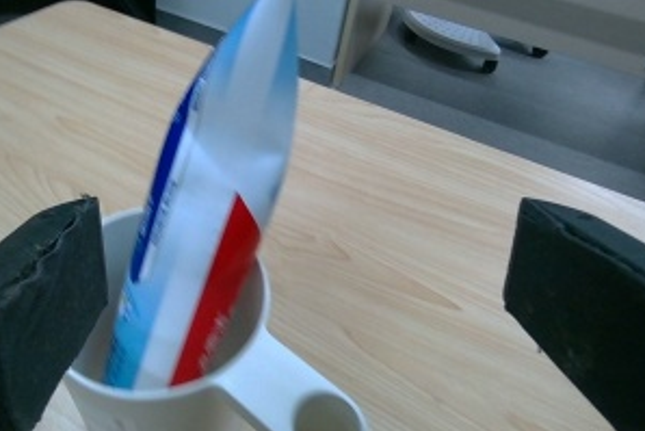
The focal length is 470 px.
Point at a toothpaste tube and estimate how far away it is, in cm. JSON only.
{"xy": [219, 174], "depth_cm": 14.8}
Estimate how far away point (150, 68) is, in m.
0.448
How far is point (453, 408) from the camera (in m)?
0.236
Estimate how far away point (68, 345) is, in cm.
7.8
